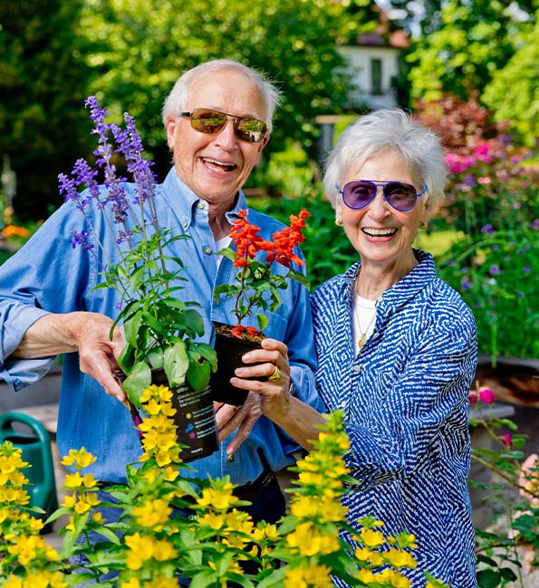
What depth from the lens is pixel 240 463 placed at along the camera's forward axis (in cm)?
210

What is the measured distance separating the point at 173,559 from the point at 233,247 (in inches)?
42.0

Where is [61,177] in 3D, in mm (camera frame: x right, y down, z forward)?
(-461, -258, 1874)

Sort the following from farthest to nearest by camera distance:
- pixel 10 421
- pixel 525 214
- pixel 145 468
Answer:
pixel 525 214
pixel 10 421
pixel 145 468

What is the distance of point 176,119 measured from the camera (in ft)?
7.47

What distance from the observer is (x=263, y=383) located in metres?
1.78

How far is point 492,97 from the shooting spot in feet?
74.2

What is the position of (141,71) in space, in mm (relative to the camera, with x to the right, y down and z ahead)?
(-3407, -5931, 22578)

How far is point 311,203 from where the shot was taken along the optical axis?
4.79 m

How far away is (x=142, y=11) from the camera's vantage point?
22453 millimetres

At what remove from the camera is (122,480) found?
201 cm

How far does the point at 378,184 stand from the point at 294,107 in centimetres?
2122

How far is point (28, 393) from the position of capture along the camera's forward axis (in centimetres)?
521

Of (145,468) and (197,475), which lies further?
(197,475)

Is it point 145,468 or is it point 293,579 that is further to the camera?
point 145,468

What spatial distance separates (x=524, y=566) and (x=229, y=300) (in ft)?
7.19

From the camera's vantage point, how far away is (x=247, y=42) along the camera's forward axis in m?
21.9

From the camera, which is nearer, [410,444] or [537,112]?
[410,444]

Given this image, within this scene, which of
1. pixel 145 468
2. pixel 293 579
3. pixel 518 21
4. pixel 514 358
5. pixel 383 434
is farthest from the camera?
pixel 518 21

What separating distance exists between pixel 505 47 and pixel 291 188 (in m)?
7.98

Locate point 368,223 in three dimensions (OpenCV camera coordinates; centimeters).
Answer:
(27, -19, 229)

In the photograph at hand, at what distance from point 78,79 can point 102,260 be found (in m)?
21.2

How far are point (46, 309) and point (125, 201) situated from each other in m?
0.37
